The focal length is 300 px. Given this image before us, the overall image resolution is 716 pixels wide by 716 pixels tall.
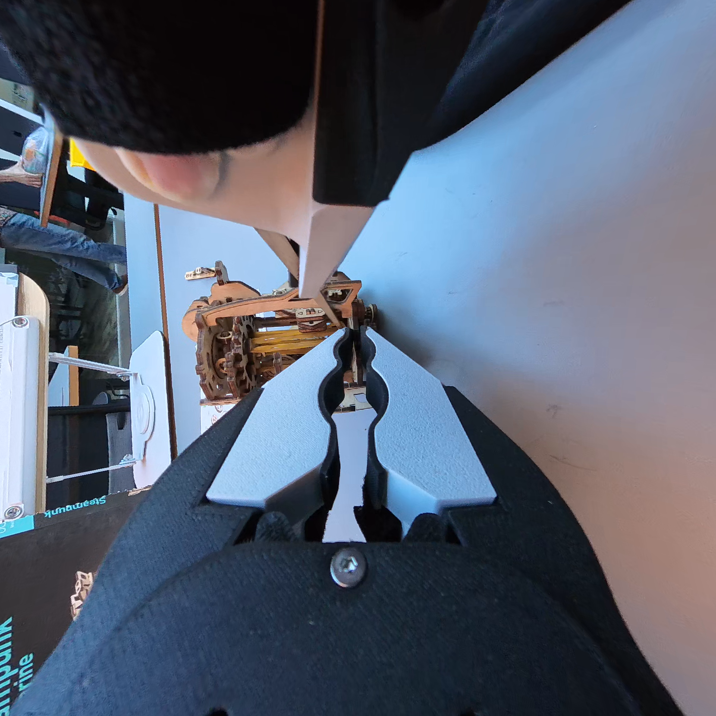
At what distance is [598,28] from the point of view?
125 mm

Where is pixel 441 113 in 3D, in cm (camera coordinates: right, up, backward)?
(4.4, 12.7, -15.6)

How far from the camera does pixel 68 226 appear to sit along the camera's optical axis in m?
3.375

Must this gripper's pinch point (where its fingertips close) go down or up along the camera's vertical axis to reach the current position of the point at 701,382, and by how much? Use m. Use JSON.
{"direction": "down", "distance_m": 0.023}

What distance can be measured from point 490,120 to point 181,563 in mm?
209

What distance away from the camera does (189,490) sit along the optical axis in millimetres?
66

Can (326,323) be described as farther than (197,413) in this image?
No

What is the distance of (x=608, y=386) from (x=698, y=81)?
0.112 metres

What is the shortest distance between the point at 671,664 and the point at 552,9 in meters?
0.251

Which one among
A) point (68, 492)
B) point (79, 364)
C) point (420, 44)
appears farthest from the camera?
point (68, 492)

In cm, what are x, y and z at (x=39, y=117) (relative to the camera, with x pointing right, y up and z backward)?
(-389.0, 293.9, -366.7)

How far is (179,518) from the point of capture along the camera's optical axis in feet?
0.200

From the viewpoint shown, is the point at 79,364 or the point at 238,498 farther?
the point at 79,364

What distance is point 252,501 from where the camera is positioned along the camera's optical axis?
0.064 m

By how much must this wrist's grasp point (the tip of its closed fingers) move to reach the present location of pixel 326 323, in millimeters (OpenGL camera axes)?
(-15, 3, 0)

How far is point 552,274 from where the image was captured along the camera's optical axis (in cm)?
13.3

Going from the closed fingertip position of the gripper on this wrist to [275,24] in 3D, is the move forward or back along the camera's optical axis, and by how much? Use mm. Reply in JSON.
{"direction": "back", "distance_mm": 113}

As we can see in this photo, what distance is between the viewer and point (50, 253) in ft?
7.801

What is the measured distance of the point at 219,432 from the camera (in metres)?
0.080

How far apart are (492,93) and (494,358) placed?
128 millimetres

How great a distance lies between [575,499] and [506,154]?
0.161m

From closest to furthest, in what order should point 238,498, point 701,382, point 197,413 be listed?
point 238,498 < point 701,382 < point 197,413

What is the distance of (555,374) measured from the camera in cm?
13.1

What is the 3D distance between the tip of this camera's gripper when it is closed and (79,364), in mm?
456

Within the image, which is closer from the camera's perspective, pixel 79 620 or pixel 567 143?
pixel 79 620

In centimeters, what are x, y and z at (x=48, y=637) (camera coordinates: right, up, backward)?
(-23.6, -21.3, -22.9)

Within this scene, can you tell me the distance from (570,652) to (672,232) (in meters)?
0.139
